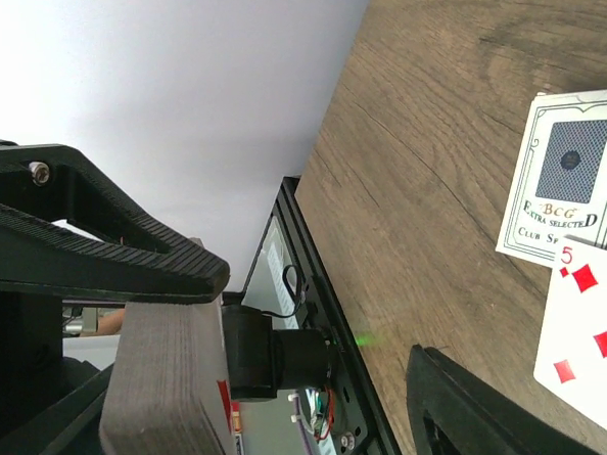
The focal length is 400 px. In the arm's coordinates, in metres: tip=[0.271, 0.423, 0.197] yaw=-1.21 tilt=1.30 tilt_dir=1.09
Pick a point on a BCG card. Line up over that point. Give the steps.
BCG card: at (558, 194)
Spot straight below the gripper: (284, 369)
Gap right in the image ≈ -0.024 m (measured in the arm's xy plane; from this camera angle, the point appears right of the landing spot)
Gap up in the image ≈ 0.087 m
Image right, in the arm's axes = (cos(yaw), sin(yaw)) = (cos(-1.21), sin(-1.21)) = (0.353, -0.936)
Image up, in the arm's axes = (-sin(yaw), cos(yaw)) = (0.936, 0.353)
Move = gap right × image right + gap up × image up = -0.024 × (0.353, -0.936) + 0.087 × (0.936, 0.353) = (0.073, 0.053) m
Goal = tip + move = (0.271, 0.423) + (0.073, 0.053) = (0.344, 0.476) m
Distance to move = √(0.073² + 0.053²) = 0.090 m
Lined up before moving (within 0.02 m)? 0.090 ≥ 0.02, so no
